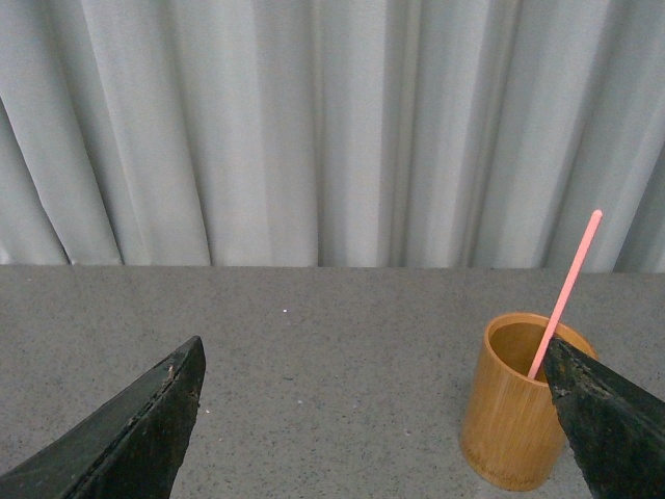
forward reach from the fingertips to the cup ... 12.9 cm
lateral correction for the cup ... right
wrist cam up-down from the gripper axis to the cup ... 21.2 cm down
